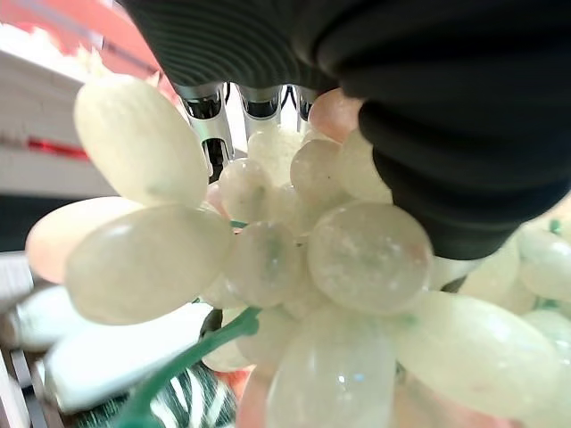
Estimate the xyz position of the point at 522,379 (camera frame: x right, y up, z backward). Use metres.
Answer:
(0.054, -0.035, -0.065)

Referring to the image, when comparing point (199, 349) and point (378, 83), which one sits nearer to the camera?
point (378, 83)

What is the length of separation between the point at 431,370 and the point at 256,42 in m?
0.085

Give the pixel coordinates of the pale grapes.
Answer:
(267,267)

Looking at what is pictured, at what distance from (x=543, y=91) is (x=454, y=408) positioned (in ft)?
0.239

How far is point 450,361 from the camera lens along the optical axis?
2.59 inches

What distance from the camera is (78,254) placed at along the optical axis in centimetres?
6.2

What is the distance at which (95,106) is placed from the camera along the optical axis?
65 mm

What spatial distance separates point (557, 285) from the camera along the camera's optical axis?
0.087 m

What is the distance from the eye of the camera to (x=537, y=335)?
0.069 m

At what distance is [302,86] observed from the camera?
75 millimetres

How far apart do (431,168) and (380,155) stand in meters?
0.012

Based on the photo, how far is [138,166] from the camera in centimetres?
6.8

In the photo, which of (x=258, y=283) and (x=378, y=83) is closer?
(x=378, y=83)

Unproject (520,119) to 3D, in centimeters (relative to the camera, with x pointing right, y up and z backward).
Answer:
(3.8, 1.8, -4.6)

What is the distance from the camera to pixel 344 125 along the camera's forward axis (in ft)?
0.256

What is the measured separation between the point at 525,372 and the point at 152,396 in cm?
9.4
